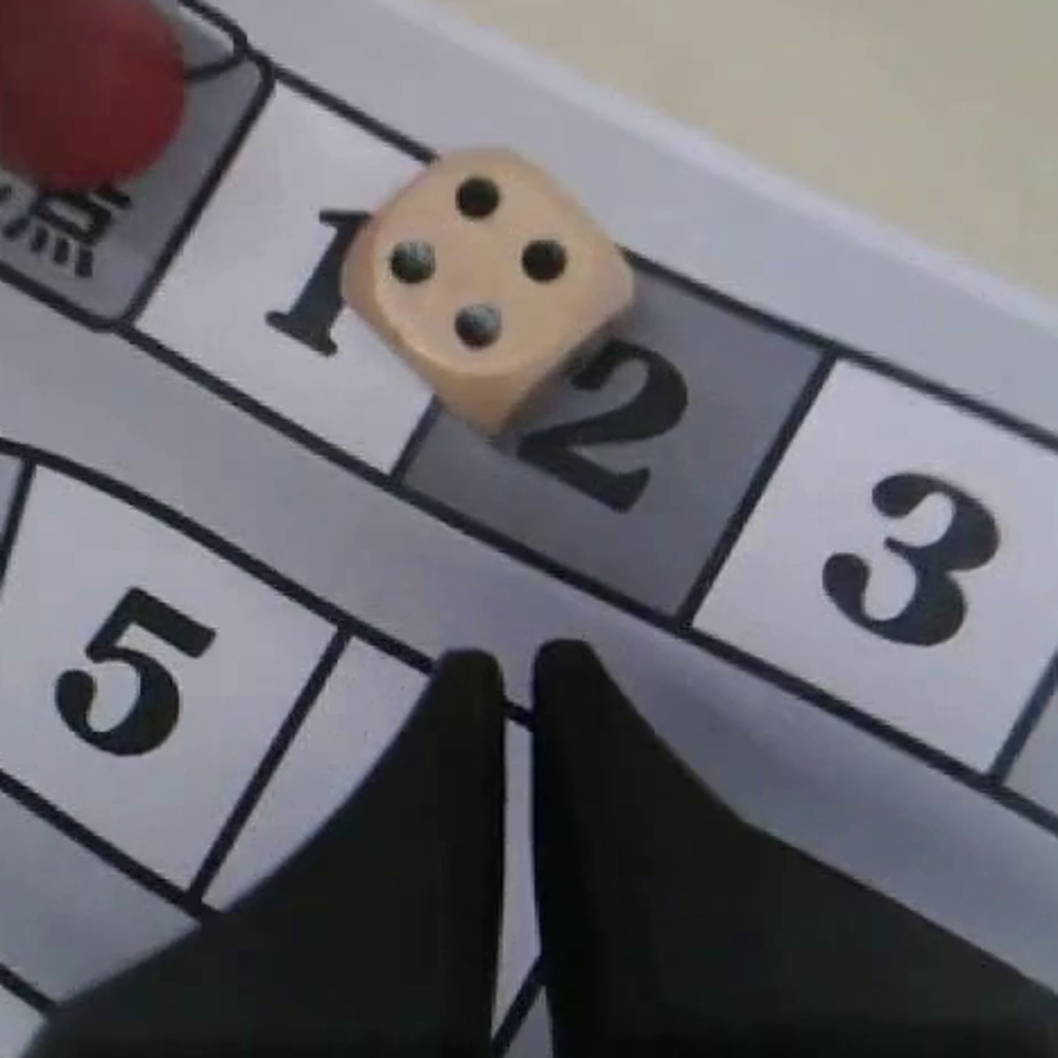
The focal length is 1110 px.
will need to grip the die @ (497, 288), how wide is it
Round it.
3 cm.
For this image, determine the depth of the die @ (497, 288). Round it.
14 cm.
